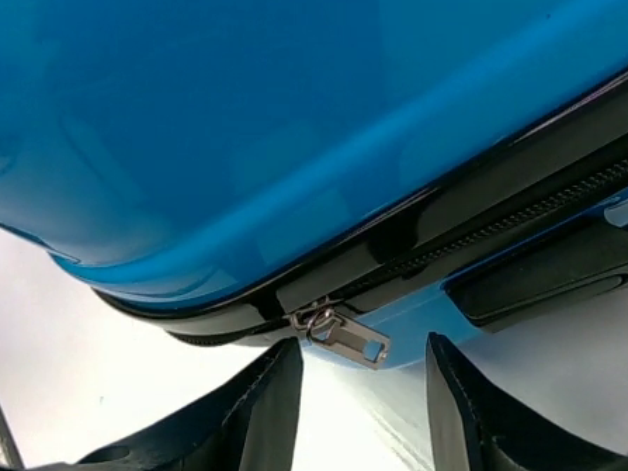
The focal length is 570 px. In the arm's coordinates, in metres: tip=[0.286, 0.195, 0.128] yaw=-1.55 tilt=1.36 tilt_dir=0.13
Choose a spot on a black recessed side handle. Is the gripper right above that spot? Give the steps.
Black recessed side handle: pixel (562, 286)
Where the gripper would land: (356, 354)
Offset right in the image ≈ 0.052 m
Offset up in the image ≈ 0.016 m
Image right, in the arm's axes = (cos(yaw), sin(yaw)) = (cos(-1.55), sin(-1.55)) = (0.021, -1.000)
Image up, in the arm's axes = (-sin(yaw), cos(yaw)) = (1.000, 0.021)
Move = offset right * image right + offset up * image up = 0.052 * (0.021, -1.000) + 0.016 * (1.000, 0.021) = (0.017, -0.052) m
Goal = tip + move = (0.286, 0.195) + (0.017, -0.052) = (0.303, 0.143) m
Distance to move = sqrt(0.017^2 + (-0.052)^2) = 0.055 m
Lined up (within 0.02 m)? 0.055 >= 0.02, so no
